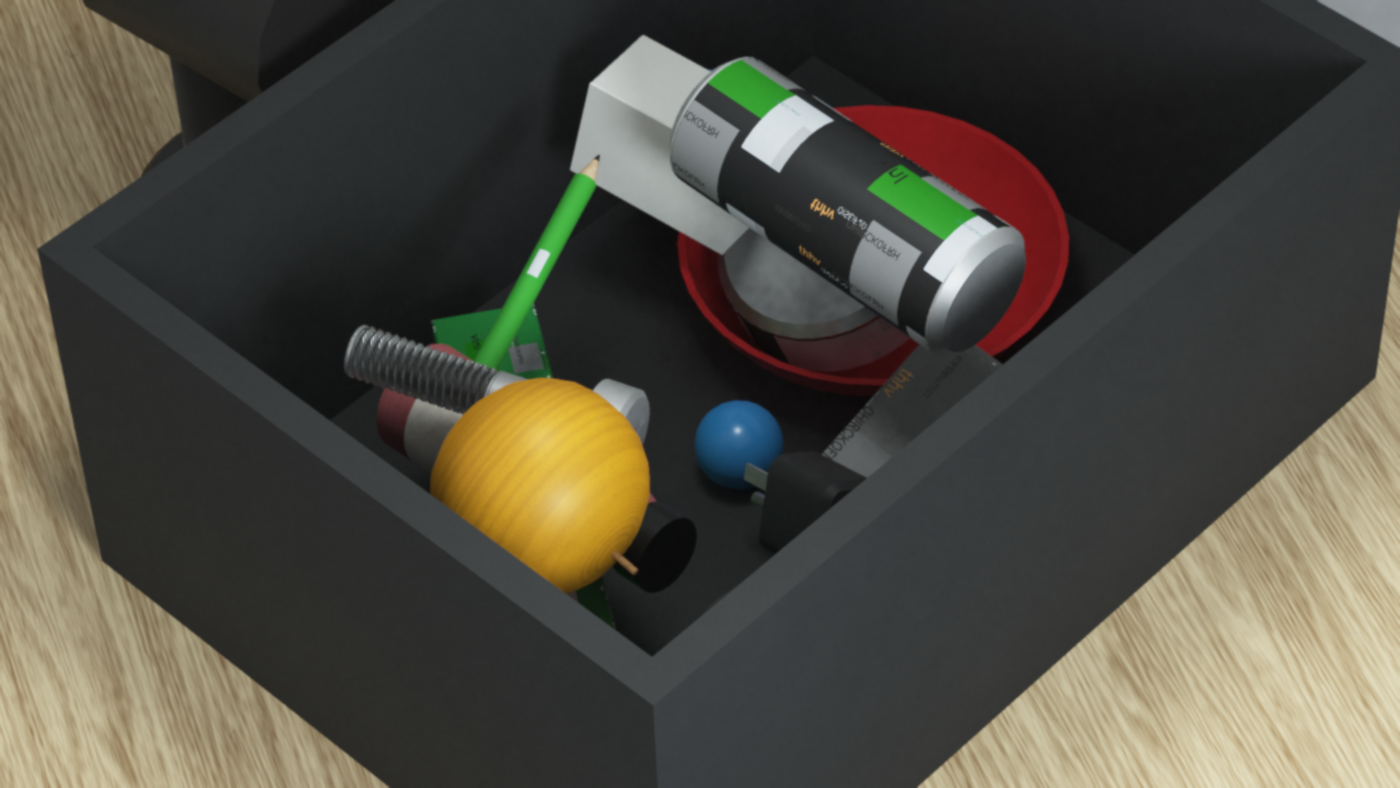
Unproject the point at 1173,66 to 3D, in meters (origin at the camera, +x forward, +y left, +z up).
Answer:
(1.564, -0.181, 0.125)

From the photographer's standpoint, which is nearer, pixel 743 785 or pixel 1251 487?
pixel 743 785

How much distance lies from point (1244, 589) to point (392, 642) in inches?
13.21

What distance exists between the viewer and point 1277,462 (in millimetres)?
1577

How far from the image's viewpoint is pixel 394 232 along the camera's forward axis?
5.150ft

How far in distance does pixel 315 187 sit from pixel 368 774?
21.7cm

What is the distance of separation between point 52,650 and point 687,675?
13.10 inches

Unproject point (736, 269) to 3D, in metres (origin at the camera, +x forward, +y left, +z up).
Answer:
(1.587, -0.014, 0.048)

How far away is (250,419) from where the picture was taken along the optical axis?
1.388 metres

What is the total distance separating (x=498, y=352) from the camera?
4.876ft

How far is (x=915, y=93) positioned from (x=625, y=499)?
38.0 cm

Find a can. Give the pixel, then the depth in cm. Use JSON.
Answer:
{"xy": [847, 206], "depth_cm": 146.1}

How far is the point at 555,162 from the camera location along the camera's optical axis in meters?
1.629

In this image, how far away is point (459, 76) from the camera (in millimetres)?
1549

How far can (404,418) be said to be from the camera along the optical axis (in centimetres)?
149.7

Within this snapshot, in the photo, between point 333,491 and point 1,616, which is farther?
point 1,616

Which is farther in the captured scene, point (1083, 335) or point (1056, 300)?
point (1056, 300)

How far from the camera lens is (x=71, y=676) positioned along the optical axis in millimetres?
1524
